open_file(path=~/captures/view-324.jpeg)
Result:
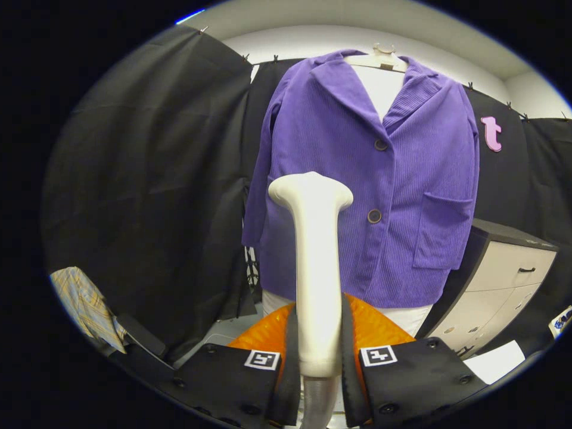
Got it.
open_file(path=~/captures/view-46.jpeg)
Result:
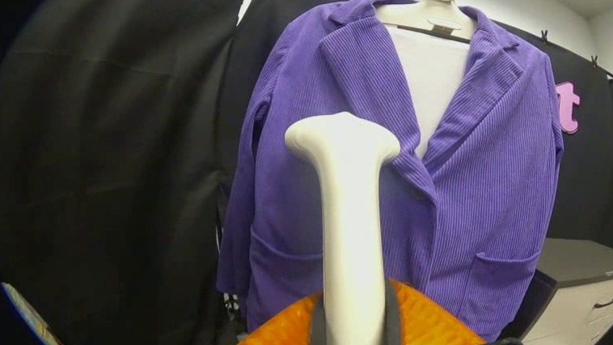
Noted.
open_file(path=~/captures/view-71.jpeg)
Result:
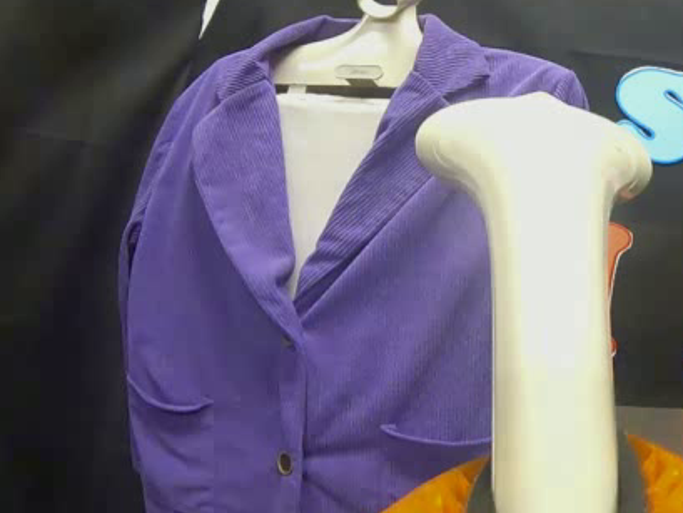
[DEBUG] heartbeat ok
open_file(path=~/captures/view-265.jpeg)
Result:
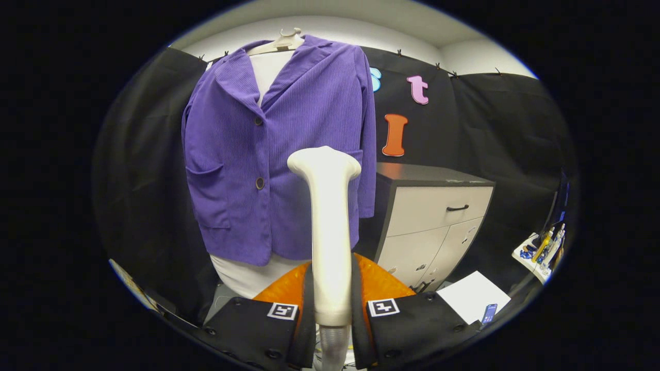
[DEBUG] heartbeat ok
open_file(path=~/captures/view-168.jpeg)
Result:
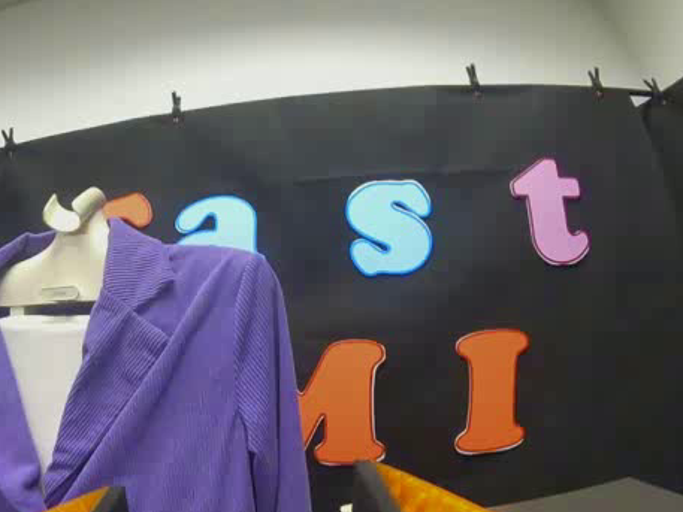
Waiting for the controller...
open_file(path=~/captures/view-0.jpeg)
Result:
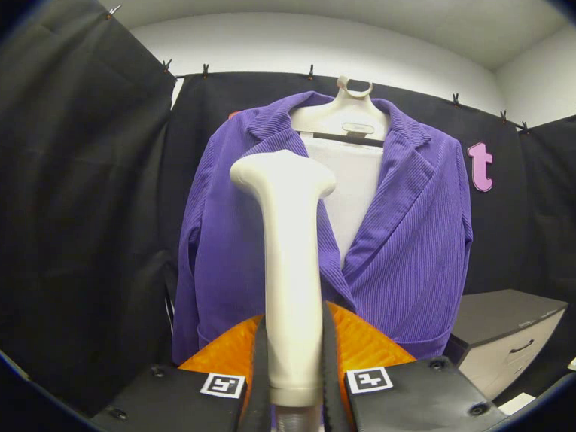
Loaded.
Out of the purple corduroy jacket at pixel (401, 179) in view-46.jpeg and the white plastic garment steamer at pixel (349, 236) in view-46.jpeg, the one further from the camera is the purple corduroy jacket.
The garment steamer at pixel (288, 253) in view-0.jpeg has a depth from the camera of 5.2in.
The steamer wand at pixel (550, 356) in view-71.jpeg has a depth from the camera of 4.6in.
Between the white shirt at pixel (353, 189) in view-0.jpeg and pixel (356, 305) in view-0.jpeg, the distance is 6.8in.
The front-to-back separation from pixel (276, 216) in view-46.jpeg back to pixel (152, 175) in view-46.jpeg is 18.4in.
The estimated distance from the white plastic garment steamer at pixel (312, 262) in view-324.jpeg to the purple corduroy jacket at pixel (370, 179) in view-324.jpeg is 8.5in.
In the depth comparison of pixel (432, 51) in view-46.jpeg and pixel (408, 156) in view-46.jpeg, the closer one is pixel (408, 156) in view-46.jpeg.
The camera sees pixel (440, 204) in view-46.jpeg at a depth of 9.7in.
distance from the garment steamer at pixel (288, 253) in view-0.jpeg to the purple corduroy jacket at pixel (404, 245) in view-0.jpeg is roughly 8.7in
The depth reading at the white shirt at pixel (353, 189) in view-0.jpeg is 12.6in.
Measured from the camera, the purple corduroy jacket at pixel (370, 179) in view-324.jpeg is 10.9in away.
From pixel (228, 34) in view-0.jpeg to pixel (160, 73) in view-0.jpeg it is 47.8in.
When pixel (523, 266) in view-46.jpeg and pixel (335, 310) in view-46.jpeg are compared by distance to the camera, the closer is pixel (335, 310) in view-46.jpeg.
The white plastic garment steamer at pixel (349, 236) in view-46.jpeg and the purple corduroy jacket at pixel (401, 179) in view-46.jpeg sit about 6.0in from each other.
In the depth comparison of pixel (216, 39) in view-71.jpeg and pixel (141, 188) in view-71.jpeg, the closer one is pixel (141, 188) in view-71.jpeg.
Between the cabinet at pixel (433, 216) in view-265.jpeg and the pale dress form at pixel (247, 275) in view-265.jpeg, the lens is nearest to the pale dress form.
